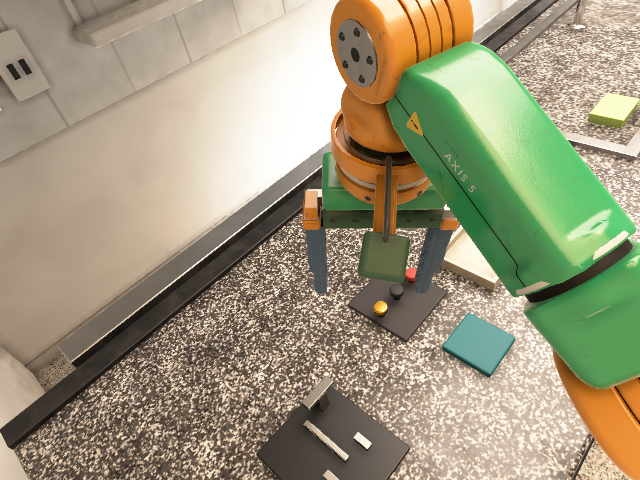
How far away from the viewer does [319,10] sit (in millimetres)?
2456

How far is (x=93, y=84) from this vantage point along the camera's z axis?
1.745 meters

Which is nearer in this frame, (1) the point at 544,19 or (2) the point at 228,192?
(1) the point at 544,19

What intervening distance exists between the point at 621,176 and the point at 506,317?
492mm

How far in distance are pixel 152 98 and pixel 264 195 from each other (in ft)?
3.735

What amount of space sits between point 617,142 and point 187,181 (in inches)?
71.87

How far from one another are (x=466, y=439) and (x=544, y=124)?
60.5cm

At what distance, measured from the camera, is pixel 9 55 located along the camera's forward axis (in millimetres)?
1492

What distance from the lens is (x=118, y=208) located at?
6.717 ft

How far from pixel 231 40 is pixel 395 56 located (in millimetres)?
2150

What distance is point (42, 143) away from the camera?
5.622 ft

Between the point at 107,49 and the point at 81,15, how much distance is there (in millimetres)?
140

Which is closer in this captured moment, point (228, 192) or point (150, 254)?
point (150, 254)

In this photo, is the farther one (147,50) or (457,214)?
(147,50)

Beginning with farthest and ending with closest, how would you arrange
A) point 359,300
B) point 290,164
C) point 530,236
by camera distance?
point 290,164 → point 359,300 → point 530,236

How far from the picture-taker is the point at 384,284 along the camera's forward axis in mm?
892

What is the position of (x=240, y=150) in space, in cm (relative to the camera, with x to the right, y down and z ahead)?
(-43.4, -48.8, 243.6)

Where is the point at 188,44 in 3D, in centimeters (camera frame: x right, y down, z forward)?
(-57.8, -86.0, 196.4)

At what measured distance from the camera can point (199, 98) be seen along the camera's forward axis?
6.987 feet

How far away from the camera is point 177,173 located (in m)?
2.203

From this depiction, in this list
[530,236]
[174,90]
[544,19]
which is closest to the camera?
[530,236]

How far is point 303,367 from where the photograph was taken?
0.800 meters

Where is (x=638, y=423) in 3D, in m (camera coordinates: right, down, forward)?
(0.130, 0.075, 0.182)
